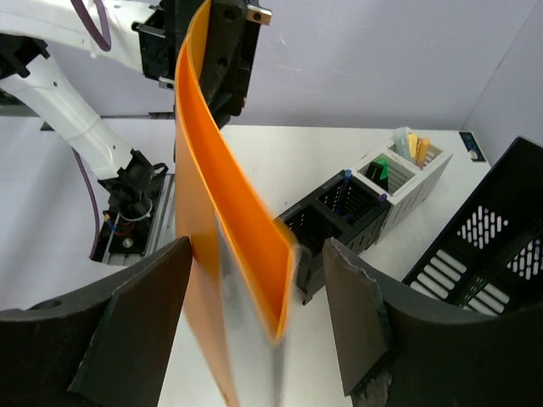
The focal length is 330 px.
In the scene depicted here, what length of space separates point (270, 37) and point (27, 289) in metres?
0.68

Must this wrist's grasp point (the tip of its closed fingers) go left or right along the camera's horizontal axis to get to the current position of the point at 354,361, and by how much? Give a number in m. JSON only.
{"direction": "right", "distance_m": 0.031}

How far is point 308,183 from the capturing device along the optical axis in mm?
746

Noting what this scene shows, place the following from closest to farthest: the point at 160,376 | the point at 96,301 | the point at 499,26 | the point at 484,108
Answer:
the point at 96,301 < the point at 160,376 < the point at 499,26 < the point at 484,108

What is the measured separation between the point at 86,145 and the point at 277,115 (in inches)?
19.51

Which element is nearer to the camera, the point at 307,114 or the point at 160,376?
the point at 160,376

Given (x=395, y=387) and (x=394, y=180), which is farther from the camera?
(x=394, y=180)

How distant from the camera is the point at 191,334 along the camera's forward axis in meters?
0.55

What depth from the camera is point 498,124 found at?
76.7 centimetres

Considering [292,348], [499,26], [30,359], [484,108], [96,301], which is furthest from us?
[484,108]

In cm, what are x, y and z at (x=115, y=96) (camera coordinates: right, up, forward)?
(-39.1, 28.1, 82.5)

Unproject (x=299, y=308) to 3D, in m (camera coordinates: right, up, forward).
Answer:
(0.049, -0.173, 0.576)

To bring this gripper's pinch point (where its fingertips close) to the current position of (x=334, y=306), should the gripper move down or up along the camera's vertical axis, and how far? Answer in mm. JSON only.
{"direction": "down", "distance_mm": 21}

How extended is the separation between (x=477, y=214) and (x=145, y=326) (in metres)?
0.60

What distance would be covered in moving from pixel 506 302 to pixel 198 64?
642 mm

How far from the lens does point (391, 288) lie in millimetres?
88

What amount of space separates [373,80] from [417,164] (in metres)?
0.26

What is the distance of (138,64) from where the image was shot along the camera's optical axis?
1.178 ft

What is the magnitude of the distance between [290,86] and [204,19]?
24.07 inches

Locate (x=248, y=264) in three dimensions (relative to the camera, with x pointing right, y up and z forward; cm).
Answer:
(-0.9, -2.1, 12.5)

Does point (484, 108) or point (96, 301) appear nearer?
point (96, 301)

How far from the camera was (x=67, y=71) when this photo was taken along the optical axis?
2.532ft

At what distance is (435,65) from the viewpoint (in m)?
0.75

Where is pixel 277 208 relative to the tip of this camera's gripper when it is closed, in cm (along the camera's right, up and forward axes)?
(1.9, 1.7, 55.5)

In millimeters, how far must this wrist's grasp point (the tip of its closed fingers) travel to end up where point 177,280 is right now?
39

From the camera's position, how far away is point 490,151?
2.615 feet

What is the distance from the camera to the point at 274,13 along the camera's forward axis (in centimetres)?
66.8
